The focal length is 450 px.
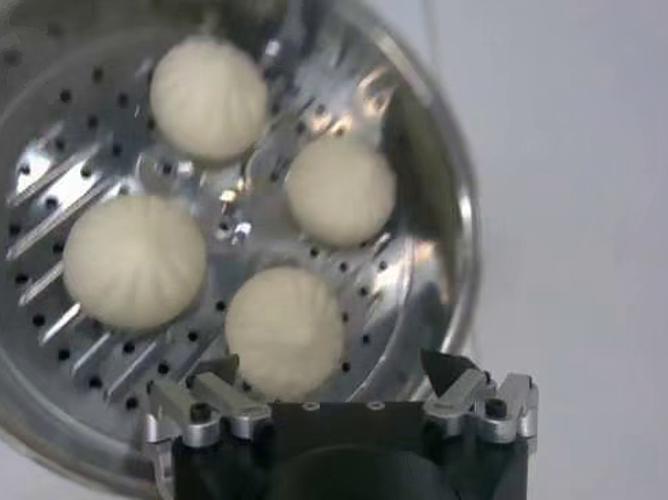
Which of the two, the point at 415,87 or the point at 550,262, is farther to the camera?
the point at 550,262

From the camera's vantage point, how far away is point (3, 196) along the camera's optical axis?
0.800 ft

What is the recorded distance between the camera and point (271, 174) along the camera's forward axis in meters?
0.312

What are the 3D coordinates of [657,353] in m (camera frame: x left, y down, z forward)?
(-0.269, 0.087, 0.382)

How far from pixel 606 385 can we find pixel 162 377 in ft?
1.167

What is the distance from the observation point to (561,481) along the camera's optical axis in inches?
14.79

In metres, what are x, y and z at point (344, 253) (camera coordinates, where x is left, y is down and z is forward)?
(-0.007, 0.002, 0.313)

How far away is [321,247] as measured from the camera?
30.9cm

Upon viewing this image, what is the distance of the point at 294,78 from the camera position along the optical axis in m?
0.335

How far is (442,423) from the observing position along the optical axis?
0.153 m

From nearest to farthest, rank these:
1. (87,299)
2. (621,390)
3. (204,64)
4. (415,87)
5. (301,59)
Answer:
(87,299) → (204,64) → (415,87) → (301,59) → (621,390)

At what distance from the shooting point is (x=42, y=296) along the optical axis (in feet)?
0.790

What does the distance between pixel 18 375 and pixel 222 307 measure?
0.113 metres

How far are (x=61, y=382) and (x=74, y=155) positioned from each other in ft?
0.440

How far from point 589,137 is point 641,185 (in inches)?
2.44

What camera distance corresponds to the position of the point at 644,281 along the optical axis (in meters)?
0.393

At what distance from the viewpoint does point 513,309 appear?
38.8 centimetres

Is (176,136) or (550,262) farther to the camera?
(550,262)

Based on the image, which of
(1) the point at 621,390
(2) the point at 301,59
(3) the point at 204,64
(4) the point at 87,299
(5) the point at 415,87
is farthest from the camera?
(1) the point at 621,390

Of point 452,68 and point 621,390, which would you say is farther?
point 452,68

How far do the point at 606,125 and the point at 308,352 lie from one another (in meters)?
0.358

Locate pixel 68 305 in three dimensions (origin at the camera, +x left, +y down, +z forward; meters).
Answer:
(0.151, 0.031, 0.245)

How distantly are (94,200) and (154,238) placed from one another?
6.7cm
